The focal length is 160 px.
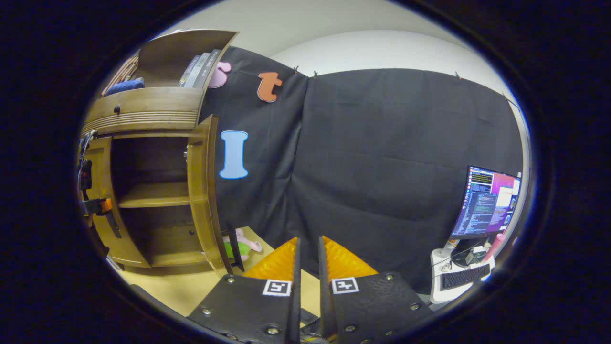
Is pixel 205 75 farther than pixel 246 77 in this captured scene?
No

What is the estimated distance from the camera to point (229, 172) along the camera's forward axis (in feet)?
2.564

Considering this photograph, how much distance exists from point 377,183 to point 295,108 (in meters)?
0.809

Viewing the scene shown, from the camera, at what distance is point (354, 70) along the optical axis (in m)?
0.789

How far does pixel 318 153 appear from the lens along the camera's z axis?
3.244ft

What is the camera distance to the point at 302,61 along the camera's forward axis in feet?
3.334

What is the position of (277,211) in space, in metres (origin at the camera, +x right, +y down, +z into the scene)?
(-0.225, 0.313, 1.137)

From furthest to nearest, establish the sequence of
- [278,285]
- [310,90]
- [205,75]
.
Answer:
[310,90], [205,75], [278,285]

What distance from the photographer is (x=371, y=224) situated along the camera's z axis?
2.492 ft

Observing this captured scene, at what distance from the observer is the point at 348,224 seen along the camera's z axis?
0.856m

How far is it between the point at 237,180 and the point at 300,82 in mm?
964

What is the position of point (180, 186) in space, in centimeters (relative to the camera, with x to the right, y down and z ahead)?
(-51.2, 4.6, 46.7)

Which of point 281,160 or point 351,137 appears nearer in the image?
point 351,137

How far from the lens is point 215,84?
60.2 centimetres

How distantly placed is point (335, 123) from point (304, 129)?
0.256 meters

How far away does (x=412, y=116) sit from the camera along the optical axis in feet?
1.962

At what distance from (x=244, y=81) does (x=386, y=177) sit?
1036 mm
